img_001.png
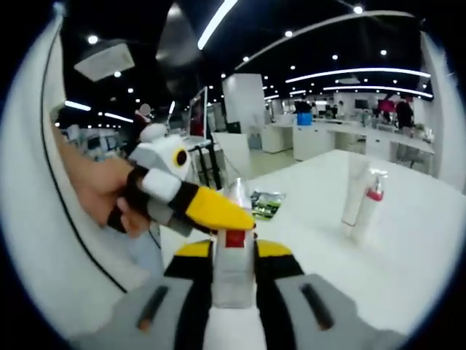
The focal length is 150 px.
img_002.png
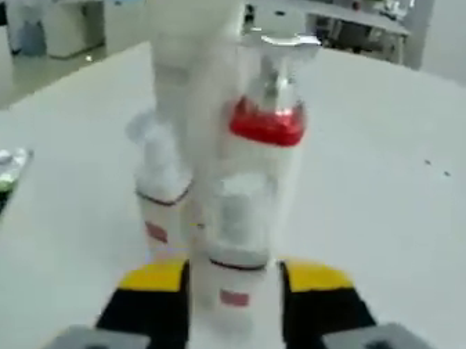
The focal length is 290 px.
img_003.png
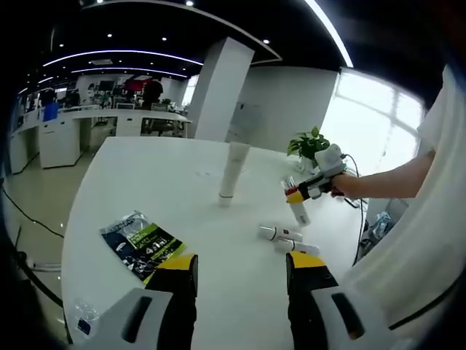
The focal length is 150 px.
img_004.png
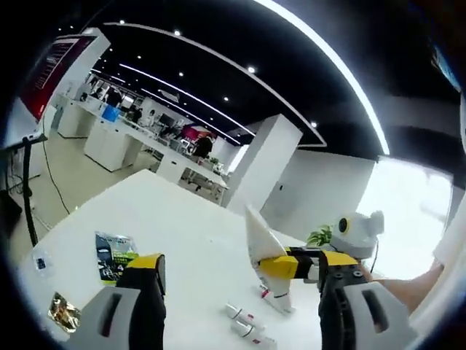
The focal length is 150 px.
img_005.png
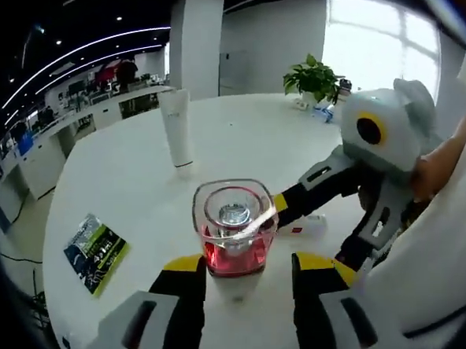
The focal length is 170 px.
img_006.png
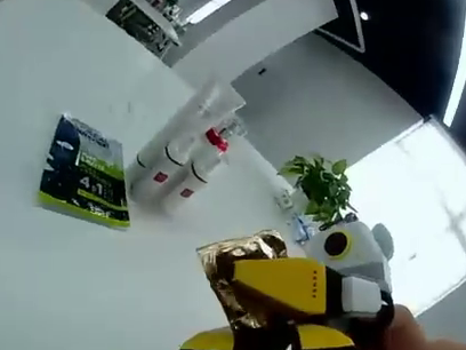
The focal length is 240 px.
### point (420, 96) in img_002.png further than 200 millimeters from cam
Yes.

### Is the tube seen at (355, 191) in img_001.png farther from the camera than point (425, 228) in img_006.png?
No.

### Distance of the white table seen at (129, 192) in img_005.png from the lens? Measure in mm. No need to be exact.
About 314 millimeters.

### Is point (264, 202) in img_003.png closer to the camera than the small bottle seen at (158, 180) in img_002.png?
No.

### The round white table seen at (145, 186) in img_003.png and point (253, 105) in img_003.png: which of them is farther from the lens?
Point (253, 105) in img_003.png.

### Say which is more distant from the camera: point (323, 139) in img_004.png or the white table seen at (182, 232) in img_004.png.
Point (323, 139) in img_004.png.

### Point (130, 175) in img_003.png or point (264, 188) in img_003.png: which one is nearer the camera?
Point (130, 175) in img_003.png.

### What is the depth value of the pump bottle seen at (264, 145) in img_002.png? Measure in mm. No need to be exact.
About 137 millimeters.

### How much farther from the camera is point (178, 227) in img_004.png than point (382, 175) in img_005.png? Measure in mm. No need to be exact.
454 millimeters.

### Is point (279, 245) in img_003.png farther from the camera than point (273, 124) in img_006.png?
No.

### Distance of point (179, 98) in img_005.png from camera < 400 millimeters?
Yes.

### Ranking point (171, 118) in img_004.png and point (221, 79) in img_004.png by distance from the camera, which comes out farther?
Point (171, 118) in img_004.png.

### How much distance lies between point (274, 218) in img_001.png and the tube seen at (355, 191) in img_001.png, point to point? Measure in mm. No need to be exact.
About 223 millimeters.

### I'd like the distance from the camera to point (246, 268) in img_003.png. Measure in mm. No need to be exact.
About 271 millimeters.

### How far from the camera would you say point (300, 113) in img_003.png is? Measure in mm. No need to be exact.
About 2493 millimeters.

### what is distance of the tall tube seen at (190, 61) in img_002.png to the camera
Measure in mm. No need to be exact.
About 137 millimeters.

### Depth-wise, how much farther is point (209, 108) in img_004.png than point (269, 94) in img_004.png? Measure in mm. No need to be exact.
About 2170 millimeters.

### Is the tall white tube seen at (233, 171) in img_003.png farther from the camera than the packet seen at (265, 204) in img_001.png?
No.

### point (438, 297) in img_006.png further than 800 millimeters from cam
Yes.

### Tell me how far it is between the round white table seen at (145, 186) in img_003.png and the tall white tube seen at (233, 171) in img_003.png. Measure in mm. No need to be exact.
About 265 millimeters.

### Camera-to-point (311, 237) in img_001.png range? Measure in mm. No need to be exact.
About 295 millimeters.

